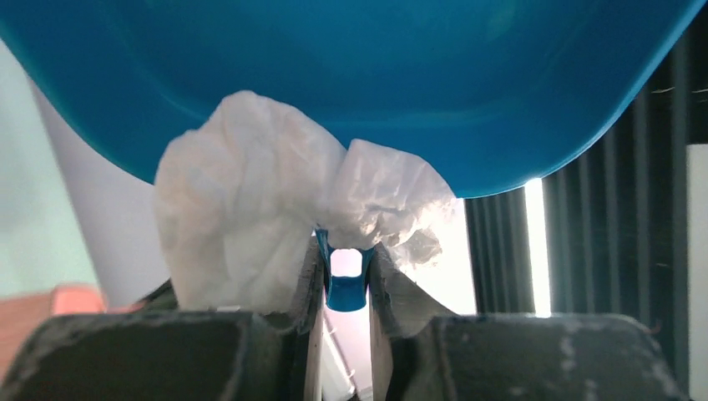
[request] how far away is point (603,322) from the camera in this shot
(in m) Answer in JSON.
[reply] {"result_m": 0.03}
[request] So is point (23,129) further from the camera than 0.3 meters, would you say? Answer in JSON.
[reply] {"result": true}
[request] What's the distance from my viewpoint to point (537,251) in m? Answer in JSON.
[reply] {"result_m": 2.29}
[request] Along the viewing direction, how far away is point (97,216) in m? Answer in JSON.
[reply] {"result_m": 0.77}
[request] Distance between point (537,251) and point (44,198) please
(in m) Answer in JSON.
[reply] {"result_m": 2.41}
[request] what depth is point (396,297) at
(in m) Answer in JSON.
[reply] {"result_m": 0.08}
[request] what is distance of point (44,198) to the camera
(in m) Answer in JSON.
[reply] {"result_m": 0.64}
